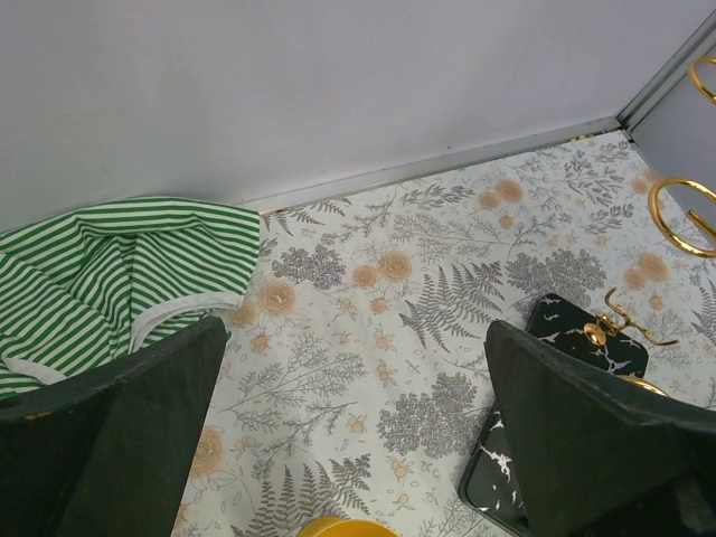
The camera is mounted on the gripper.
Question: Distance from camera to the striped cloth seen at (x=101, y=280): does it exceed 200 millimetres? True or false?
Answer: true

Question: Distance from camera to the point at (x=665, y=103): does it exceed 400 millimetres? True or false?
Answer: true

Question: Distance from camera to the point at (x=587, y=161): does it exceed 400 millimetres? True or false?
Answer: true

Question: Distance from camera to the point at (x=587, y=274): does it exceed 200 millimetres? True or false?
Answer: true

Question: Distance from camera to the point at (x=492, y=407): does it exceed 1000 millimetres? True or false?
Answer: false

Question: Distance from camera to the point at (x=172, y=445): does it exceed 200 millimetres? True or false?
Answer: false

